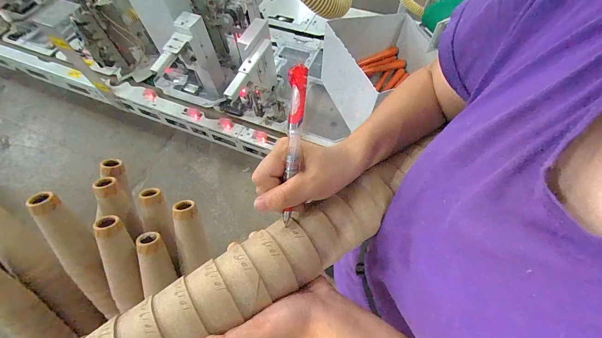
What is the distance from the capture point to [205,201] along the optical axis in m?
1.38

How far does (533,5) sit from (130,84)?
5.596 ft

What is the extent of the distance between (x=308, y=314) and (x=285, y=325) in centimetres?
2.2

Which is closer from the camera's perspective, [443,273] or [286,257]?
[443,273]

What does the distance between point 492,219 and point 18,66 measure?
2.62 meters

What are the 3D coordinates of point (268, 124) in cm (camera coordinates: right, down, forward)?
(-14.2, -19.6, 121.6)

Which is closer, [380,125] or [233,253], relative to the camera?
[233,253]

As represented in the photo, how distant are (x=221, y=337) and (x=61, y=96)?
2.60 m

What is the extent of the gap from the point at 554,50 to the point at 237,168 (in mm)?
1427

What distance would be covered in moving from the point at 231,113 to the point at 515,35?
3.797 feet

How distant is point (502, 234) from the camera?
0.571 feet

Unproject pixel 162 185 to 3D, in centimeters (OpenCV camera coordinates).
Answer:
(-73.2, 8.9, 147.4)

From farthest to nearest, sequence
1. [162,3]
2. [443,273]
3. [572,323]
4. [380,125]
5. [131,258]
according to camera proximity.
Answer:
1. [162,3]
2. [131,258]
3. [380,125]
4. [443,273]
5. [572,323]

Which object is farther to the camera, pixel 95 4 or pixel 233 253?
pixel 95 4

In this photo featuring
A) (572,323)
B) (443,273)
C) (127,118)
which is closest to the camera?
(572,323)

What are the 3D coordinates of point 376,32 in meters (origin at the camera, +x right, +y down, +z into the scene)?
(0.229, -0.412, 0.841)

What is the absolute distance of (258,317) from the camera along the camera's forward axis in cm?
24.1

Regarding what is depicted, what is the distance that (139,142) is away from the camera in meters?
1.83

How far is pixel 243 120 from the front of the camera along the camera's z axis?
1237 millimetres

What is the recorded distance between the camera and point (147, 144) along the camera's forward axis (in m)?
1.82

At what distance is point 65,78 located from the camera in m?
1.66

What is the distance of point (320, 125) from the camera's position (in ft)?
4.34

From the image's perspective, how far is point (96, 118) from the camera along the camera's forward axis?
75.61 inches
